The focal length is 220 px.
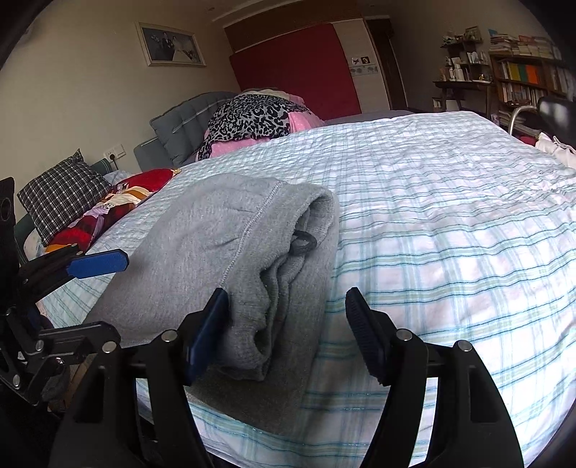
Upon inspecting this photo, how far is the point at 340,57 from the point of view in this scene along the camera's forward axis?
2.537 metres

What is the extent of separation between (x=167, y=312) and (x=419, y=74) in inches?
199.39

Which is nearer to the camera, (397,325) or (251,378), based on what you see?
(251,378)

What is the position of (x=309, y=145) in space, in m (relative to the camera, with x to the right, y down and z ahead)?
(0.075, -0.282, 0.649)

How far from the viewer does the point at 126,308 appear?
0.154 meters

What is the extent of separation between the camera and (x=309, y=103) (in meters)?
3.080

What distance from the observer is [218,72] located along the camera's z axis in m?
2.516

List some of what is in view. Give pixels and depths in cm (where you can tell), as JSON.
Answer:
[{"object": "red quilt", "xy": [118, 202], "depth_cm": 63.0}, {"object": "checked pillow", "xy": [61, 198]}]

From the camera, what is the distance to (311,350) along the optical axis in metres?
0.120

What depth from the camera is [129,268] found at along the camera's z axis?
7.44 inches

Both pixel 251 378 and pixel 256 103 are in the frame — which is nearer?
pixel 251 378

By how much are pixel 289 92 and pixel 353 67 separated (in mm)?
1269

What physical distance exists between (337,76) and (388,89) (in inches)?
41.93

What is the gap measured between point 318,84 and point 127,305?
3.716 meters

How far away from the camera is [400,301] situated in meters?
0.132

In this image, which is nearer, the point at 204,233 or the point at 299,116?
the point at 204,233

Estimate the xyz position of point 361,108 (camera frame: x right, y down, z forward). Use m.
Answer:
(1.303, -2.174, 3.176)

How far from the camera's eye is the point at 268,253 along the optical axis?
0.444 feet
